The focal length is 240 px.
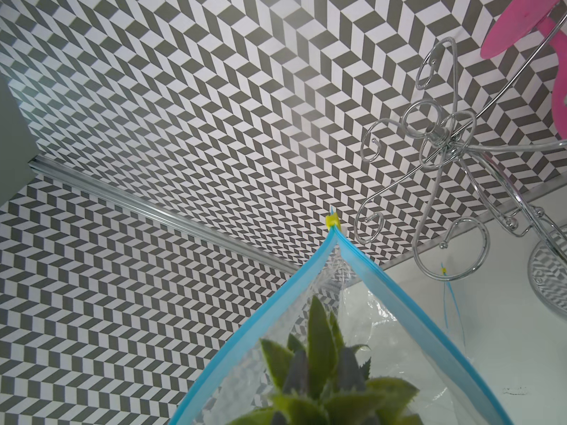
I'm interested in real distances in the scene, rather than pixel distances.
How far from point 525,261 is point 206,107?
592 millimetres

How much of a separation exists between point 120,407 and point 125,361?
0.272 ft

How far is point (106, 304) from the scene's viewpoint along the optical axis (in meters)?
0.606

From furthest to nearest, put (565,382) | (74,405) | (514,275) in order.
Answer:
(74,405)
(514,275)
(565,382)

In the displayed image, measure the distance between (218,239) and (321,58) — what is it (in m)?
0.585

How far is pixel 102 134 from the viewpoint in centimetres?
57.2

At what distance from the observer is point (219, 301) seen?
0.728 m

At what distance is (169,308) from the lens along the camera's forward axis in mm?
661

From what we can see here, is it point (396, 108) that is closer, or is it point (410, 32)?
point (410, 32)

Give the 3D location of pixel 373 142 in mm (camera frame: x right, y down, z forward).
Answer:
(171, -121, 435)

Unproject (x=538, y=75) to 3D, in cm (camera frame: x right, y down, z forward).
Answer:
(34.6, -17.5, 29.4)

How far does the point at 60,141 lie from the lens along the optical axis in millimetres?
624

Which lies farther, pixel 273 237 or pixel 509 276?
pixel 273 237

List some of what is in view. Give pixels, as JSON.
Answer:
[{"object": "blue zip", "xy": [371, 273]}]

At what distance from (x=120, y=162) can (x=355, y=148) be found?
1.864 ft

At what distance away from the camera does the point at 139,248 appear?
689mm

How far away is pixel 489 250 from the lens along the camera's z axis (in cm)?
40.4

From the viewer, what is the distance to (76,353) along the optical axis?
55.1 cm
